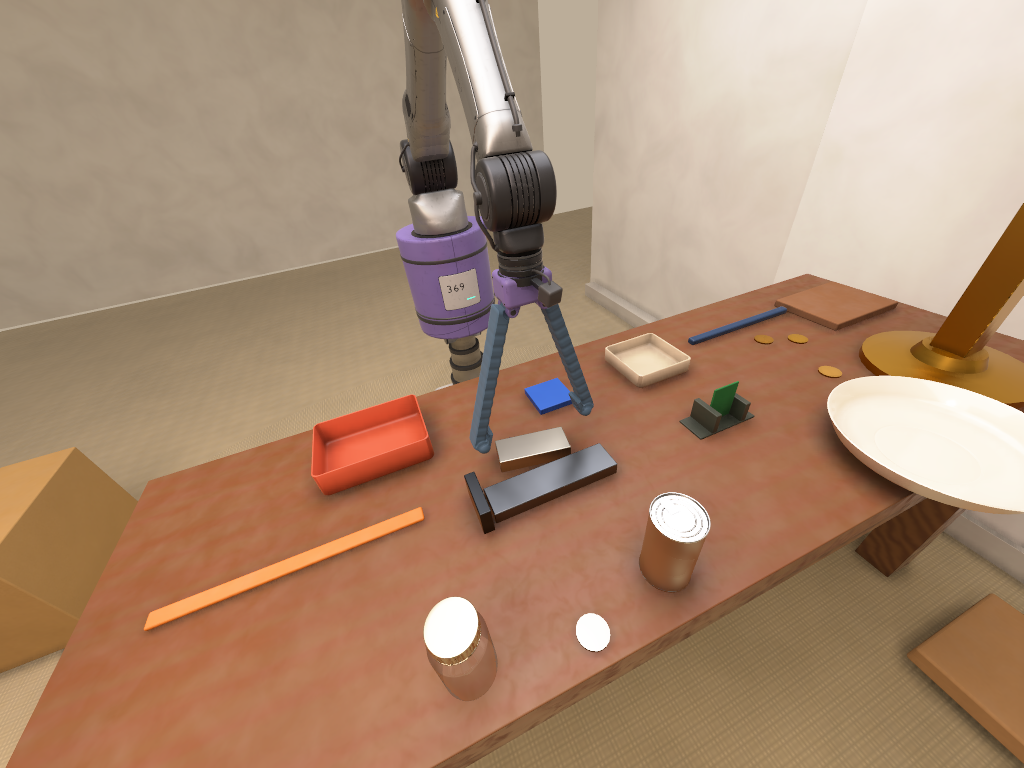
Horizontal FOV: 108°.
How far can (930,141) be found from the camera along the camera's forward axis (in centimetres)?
107.4

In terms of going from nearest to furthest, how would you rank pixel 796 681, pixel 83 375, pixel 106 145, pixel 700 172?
pixel 796 681 → pixel 700 172 → pixel 83 375 → pixel 106 145

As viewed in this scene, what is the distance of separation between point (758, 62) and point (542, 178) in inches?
67.89

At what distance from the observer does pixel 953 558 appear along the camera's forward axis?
4.066 ft

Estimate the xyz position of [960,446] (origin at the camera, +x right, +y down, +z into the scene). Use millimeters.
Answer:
(788, 110, 657)

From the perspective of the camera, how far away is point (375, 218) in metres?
4.61

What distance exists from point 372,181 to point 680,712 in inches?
202.79

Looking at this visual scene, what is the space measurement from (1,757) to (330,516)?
1.45 meters

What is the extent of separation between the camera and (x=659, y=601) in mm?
514

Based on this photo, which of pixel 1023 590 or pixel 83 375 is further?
pixel 83 375

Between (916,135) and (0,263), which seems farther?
(0,263)

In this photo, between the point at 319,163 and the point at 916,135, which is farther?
the point at 319,163

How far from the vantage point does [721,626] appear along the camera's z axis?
115.1 cm

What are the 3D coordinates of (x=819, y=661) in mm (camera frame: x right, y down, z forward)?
(871, 786, 1060)

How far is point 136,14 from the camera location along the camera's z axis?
3.14 m

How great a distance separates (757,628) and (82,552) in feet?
7.51

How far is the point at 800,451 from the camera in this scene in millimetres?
691

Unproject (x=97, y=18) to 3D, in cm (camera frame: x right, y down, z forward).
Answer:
(-341.3, -300.9, 308.2)

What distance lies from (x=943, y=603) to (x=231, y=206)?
19.095ft

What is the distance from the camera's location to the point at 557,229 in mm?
4746

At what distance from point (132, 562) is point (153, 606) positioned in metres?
0.12

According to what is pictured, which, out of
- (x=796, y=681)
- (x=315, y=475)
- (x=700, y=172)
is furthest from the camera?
(x=700, y=172)

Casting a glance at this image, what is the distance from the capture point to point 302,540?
2.118 ft
